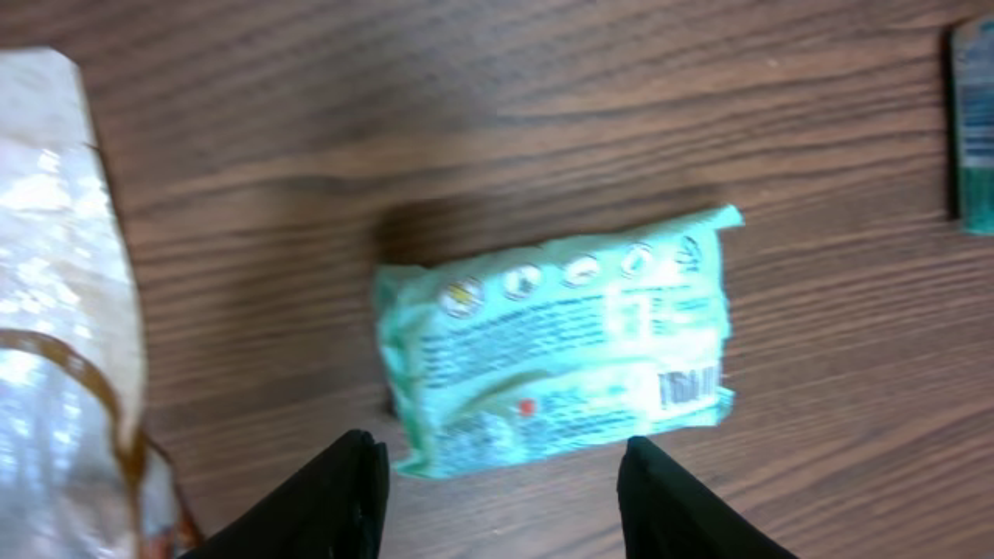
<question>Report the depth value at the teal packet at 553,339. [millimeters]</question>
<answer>159</answer>
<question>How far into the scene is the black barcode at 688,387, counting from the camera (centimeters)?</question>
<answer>17.1</answer>
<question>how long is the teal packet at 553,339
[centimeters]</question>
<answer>11.2</answer>
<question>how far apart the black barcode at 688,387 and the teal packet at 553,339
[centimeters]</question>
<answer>5.2</answer>
